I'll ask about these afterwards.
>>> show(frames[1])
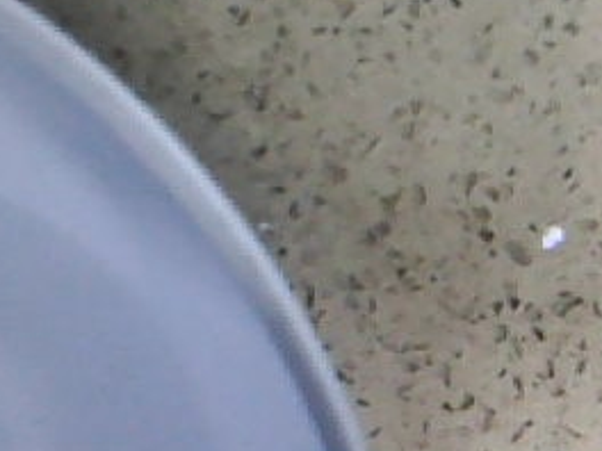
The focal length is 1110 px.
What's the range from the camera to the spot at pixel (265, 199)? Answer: 0.168 metres
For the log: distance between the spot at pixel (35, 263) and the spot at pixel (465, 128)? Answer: 0.064 metres
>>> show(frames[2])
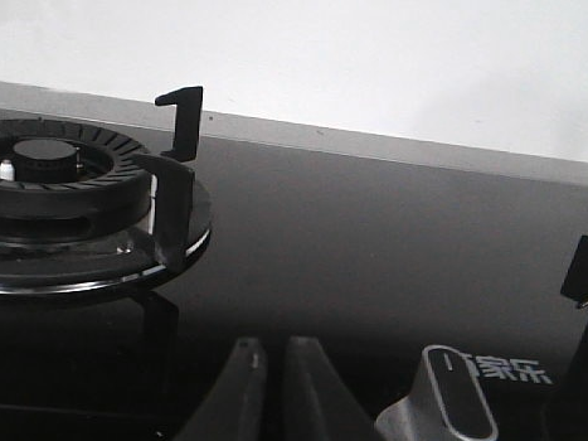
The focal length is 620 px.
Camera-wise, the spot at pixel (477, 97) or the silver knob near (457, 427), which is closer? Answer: The silver knob near (457, 427)
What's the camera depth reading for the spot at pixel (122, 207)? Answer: 0.304 metres
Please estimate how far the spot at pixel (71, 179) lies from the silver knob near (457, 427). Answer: 0.227 metres
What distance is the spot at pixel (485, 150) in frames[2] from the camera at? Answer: 0.620 metres
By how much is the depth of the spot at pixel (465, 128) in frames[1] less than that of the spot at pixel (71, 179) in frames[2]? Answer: 0.151 metres
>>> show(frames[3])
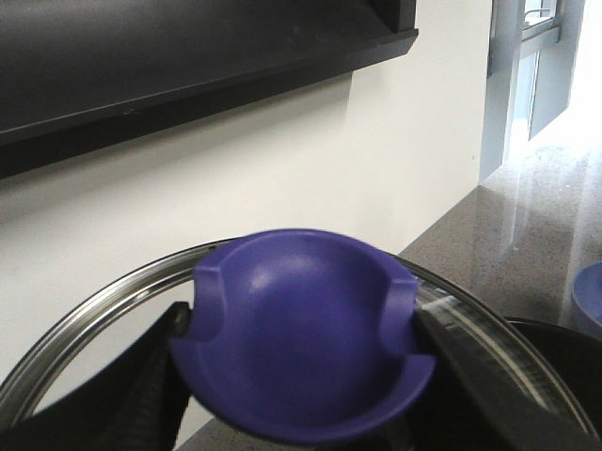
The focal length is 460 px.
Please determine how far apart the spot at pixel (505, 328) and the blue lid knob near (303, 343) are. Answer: 0.088 metres
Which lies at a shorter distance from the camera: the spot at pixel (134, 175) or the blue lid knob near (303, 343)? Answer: The blue lid knob near (303, 343)
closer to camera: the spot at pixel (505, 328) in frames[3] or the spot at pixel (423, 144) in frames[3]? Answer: The spot at pixel (505, 328) in frames[3]
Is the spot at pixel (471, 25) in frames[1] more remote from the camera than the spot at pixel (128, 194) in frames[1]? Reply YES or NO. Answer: YES
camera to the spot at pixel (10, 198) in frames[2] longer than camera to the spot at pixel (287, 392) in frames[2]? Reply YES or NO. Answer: YES
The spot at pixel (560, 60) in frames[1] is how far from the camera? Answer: 0.164 metres
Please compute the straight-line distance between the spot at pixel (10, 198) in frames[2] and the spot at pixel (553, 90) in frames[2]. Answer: 0.516 metres
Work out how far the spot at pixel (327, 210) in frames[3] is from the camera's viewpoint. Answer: 0.536 metres
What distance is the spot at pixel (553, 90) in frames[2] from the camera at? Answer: 0.608 metres
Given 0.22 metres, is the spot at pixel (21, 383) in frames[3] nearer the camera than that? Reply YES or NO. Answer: YES
